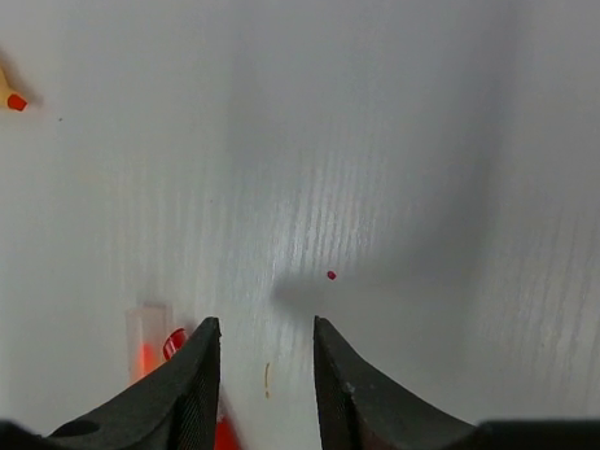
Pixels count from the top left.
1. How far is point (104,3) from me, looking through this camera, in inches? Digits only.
7
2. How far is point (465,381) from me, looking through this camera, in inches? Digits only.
6
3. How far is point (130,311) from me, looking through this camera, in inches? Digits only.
8
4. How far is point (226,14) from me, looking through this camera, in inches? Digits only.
7
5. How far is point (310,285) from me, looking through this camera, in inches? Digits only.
7
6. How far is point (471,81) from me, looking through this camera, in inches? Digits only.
6
